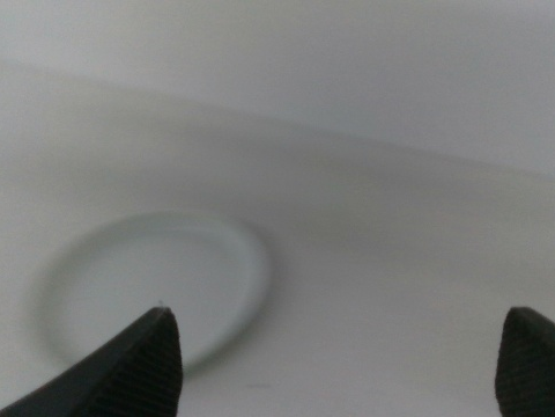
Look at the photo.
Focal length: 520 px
distance from camera to the point at (326, 68)? Answer in inches. Roughly is fine.
=> 24 inches.
I want to know how far the point at (518, 244) is from the camera. Answer in inches. Roughly is fine.
=> 20 inches.
is the point at (264, 33) closer than 14 inches to the camera
Yes or no?
=> No.
Tell me how far into the scene the point at (397, 80) sits, measured from the camera. Answer in inches. Roughly is fine.
=> 23 inches.
How far off is the point at (530, 72) from whoever took this picture? Answer in inches. Roughly is fine.
=> 21 inches.
Tell me the distance from the viewpoint to the point at (512, 169). Answer in inches. Roughly is fine.
=> 24 inches.
What's the depth of the point at (143, 334) in this frame? Answer in inches. Roughly is fine.
=> 4 inches.
